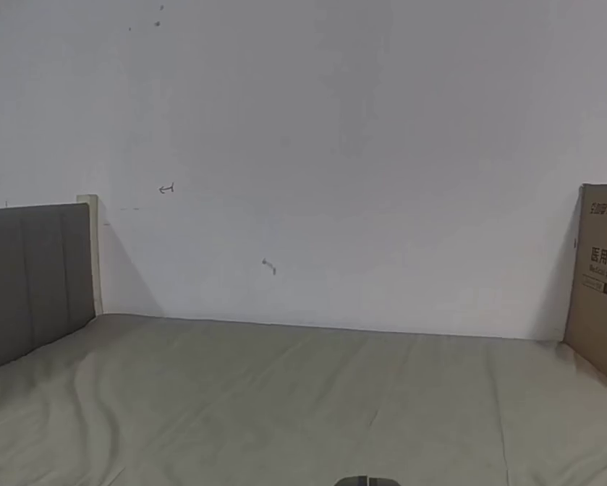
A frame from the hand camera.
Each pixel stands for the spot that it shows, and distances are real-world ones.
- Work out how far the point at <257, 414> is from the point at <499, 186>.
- 0.896 metres
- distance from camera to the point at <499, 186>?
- 1.084 metres
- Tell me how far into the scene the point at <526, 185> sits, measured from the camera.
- 1.069 metres
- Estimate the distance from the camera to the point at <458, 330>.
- 1.129 metres
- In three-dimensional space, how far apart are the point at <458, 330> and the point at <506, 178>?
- 0.467 metres
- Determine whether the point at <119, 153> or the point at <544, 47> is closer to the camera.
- the point at <544, 47>
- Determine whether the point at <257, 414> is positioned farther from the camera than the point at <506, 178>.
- no
